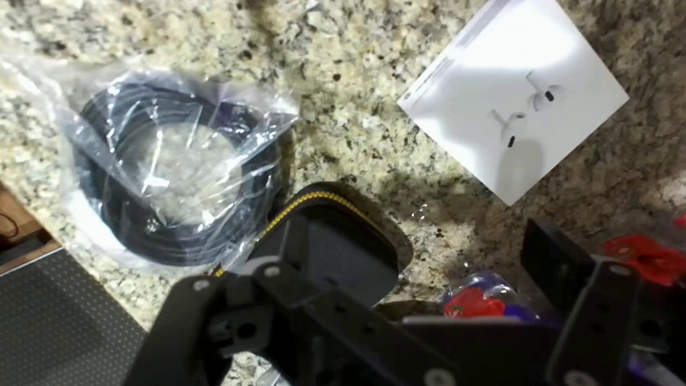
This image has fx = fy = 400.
[request] Along the viewing direction, how far away is the black coil at column 130, row 225?
[reply] 288 millimeters
[request] how far away is the yellow zipper at column 322, row 195 from the camera in this shot
[reply] 281 millimeters
[request] What's the range from the camera to the spot at pixel column 2, row 309?
[reply] 1308 millimeters
[request] For this photo, is the spot at pixel column 249, row 321 or the spot at pixel column 121, row 264 closer to the camera?
[reply] The spot at pixel column 249, row 321
[request] Could you check which is nearer to the camera, the spot at pixel column 533, row 193 or the spot at pixel column 311, row 246?
[reply] The spot at pixel column 311, row 246
